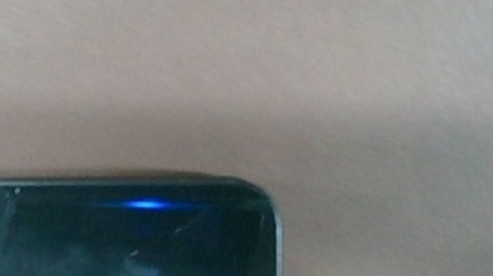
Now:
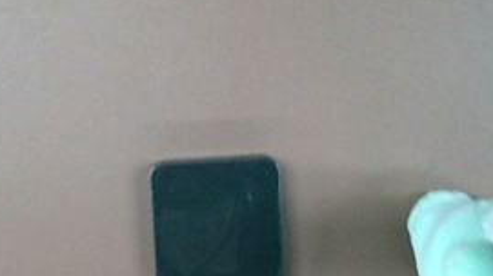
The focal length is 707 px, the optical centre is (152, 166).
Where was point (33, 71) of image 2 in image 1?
out of view
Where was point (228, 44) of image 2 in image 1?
out of view
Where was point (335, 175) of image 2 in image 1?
out of view
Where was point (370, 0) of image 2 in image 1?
out of view
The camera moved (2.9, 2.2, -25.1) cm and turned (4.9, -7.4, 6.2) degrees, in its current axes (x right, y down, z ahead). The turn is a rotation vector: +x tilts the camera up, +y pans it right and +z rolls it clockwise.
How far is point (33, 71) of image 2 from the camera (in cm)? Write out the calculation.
Match in image 1: out of view, so can't triangulate
Depth ≈ 40.6 cm
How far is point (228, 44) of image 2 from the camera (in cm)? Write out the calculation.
Match in image 1: out of view, so can't triangulate
Depth ≈ 39.7 cm
